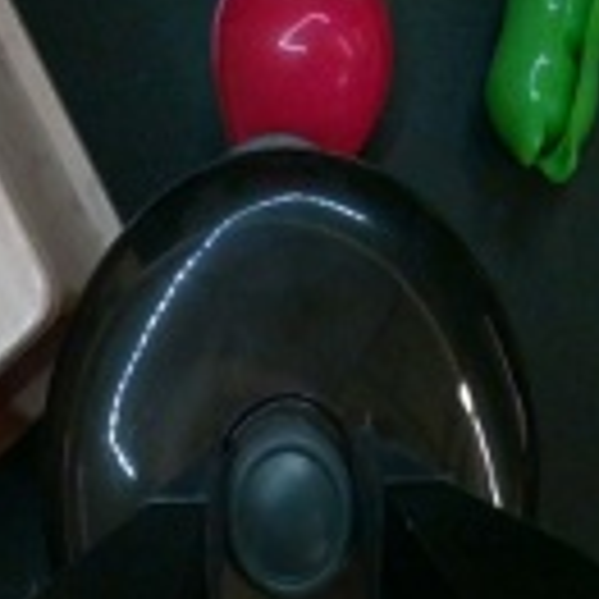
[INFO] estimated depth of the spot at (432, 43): 24.9 centimeters.
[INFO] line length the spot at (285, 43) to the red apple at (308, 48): 0.6 centimeters.
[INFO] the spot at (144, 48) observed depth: 24.9 centimeters.
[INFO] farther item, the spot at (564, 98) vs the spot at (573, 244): The spot at (573, 244).
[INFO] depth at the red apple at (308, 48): 20.2 centimeters.
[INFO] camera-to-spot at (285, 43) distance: 20.2 centimeters.
